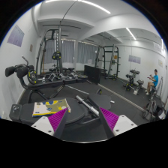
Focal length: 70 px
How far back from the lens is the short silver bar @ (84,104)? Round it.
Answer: I'd say 74 centimetres.
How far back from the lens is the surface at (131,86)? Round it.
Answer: I'd say 319 centimetres.
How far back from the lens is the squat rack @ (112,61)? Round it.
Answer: I'd say 376 centimetres.
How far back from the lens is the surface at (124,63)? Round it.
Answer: I'd say 431 centimetres.
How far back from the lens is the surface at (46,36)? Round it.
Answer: I'd say 285 centimetres.
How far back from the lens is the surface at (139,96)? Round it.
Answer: I'd say 204 centimetres.
